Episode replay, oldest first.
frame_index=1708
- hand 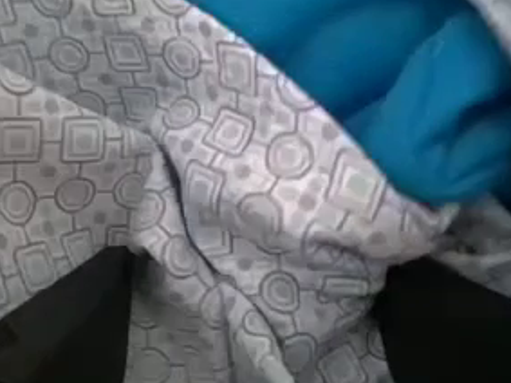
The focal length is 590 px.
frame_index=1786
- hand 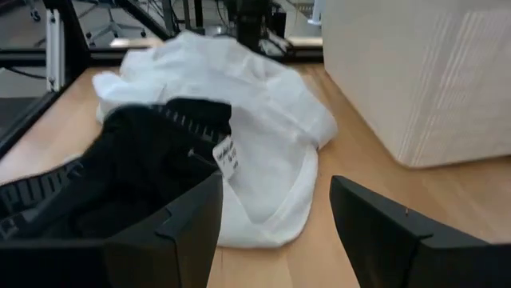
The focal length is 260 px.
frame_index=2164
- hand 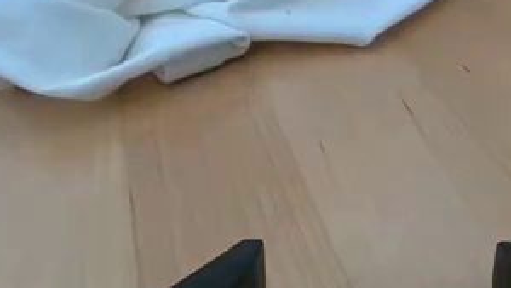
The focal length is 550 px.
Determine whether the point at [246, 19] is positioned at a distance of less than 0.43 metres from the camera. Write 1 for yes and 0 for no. 1
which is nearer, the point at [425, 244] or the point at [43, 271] the point at [425, 244]
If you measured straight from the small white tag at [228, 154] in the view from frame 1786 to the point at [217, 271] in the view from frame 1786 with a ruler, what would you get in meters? 0.114 metres
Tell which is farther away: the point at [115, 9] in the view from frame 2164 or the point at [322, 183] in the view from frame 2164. the point at [115, 9] in the view from frame 2164
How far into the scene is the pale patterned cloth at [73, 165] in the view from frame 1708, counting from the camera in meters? 0.102 metres
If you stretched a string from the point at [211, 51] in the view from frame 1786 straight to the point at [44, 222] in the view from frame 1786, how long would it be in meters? 0.306 metres
